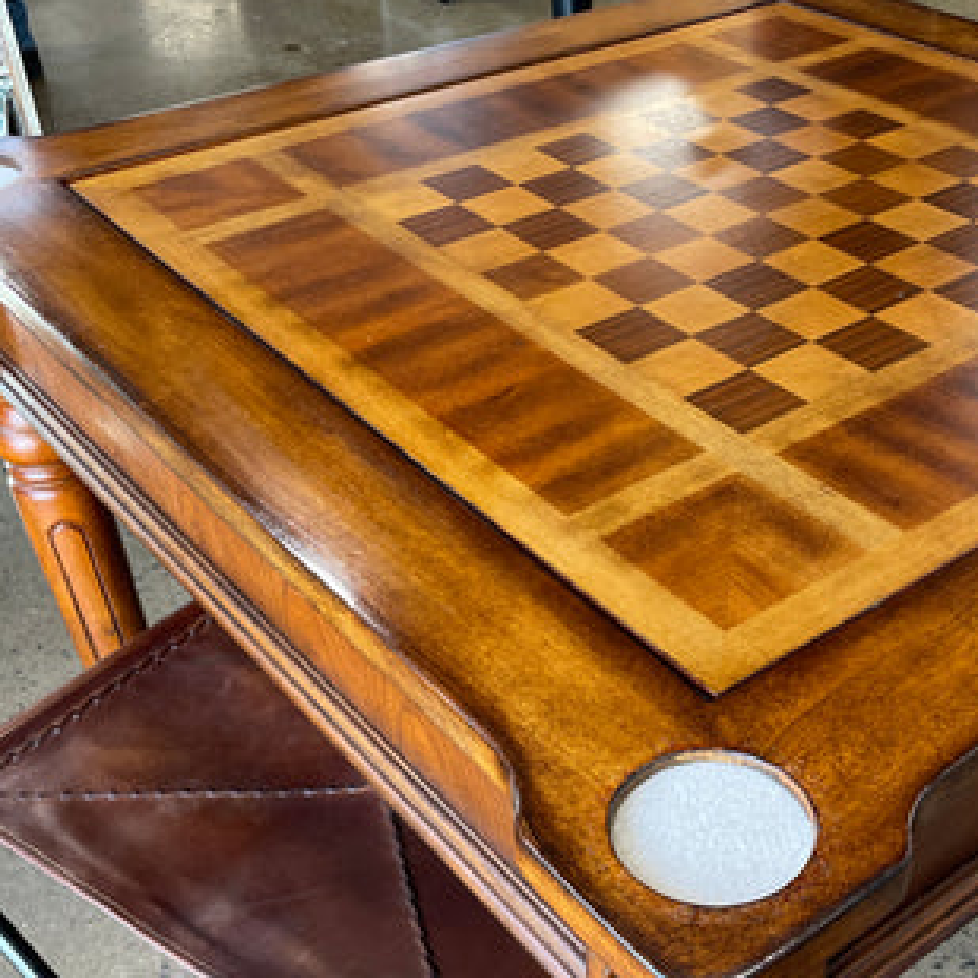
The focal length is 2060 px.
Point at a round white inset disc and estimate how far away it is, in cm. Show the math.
Pixel: (713, 827)
Edges: (609, 824), (818, 833)
Apparent size = √((818 - 609)² + (833 - 824)²) = 209 px
Real size ≈ 10.3 cm
Depth = focal length × real size / apparent size = 2060 × 10.3 / 209 = 101.5 cm
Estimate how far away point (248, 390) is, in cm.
131.5
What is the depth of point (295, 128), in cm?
168.7
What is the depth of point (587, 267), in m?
1.466
